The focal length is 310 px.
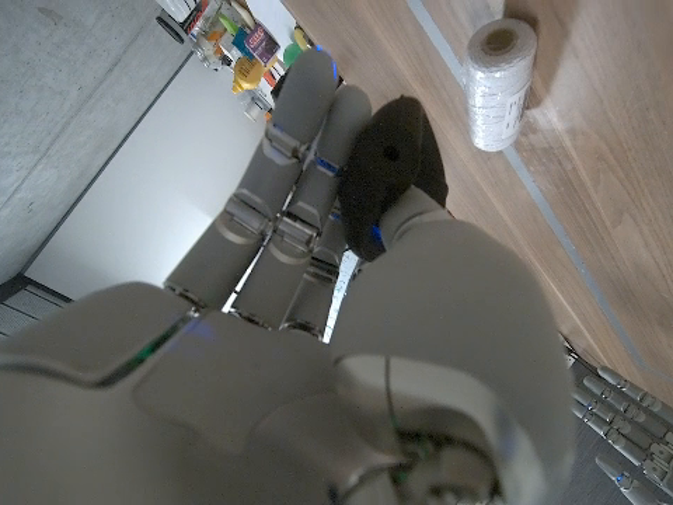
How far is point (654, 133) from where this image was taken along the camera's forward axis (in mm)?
225

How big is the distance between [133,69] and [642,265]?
1810 mm

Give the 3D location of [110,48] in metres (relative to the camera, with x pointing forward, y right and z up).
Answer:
(1.145, -0.779, 0.651)

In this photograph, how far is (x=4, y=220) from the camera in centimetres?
133.8

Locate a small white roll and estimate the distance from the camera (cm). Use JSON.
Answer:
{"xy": [499, 63], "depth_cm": 22.6}

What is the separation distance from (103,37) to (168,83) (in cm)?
97.8

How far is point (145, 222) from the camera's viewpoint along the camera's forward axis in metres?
2.08

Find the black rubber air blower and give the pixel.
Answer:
(390, 166)

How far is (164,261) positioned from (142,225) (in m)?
0.25

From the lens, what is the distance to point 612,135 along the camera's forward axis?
0.25 metres

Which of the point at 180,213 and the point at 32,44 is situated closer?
the point at 32,44

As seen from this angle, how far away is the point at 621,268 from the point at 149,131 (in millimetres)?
2303

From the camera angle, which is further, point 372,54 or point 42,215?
point 42,215

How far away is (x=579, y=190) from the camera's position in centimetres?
32.8

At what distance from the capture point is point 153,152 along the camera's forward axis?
2.01 meters

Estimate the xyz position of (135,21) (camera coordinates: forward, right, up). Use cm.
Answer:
(116.7, -70.7, 75.2)

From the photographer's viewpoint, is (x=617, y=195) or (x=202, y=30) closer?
(x=617, y=195)

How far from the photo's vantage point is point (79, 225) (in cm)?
198.6

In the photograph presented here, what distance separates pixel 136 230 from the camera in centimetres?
208.3
